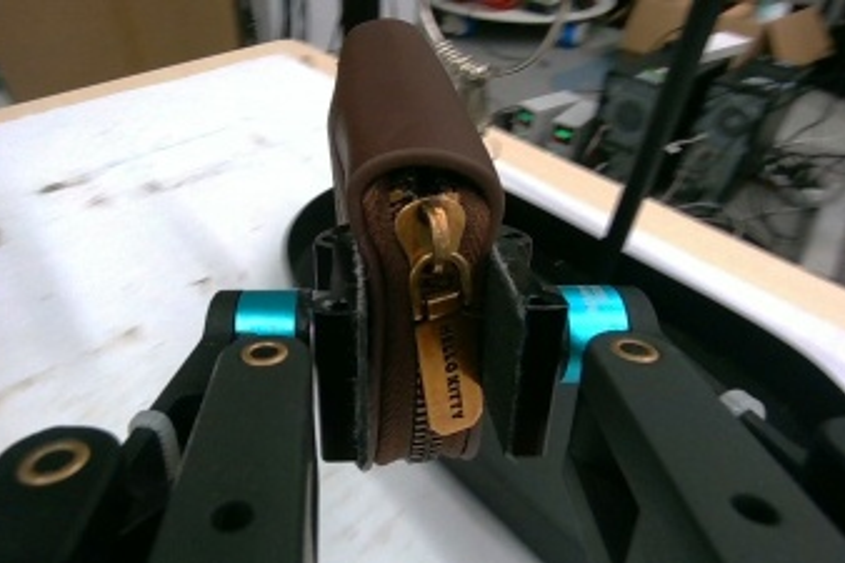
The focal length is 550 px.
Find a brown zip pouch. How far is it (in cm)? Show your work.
Position in the image: (416, 183)
Opposite edges: (359, 245), (496, 231)
Span in the image = √((496 − 359)² + (245 − 231)²) = 138 px
True span ≈ 2.5 cm
Distance = focal length × true span / span in the image = 550 × 2.5 / 138 = 10.0 cm
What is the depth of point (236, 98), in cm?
50.9
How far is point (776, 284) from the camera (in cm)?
34.0
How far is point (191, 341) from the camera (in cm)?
28.1
